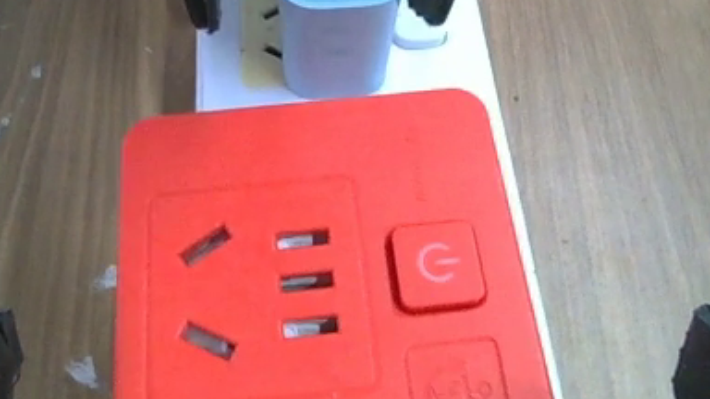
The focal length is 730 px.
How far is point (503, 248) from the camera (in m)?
0.105
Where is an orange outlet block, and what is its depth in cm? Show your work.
Location: (331, 353)
Opposite edges: (117, 330), (525, 287)
Size in the image = sqrt((525 - 117)**2 + (330 - 287)**2) = 410 px
Real size ~ 5.7 cm
Depth = focal length * real size / size in the image = 730 * 5.7 / 410 = 10.1 cm
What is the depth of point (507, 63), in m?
0.228
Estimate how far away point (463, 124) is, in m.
0.115
